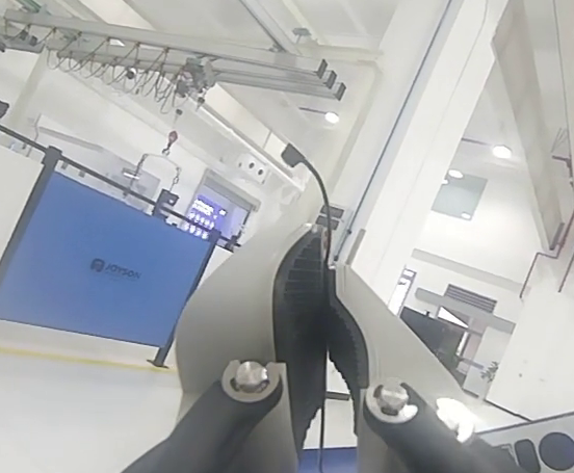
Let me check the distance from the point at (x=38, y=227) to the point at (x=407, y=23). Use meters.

3.72 metres.

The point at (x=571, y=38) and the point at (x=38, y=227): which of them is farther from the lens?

The point at (x=571, y=38).

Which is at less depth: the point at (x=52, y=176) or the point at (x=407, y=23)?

The point at (x=52, y=176).

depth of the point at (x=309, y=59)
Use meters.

4.86 metres.

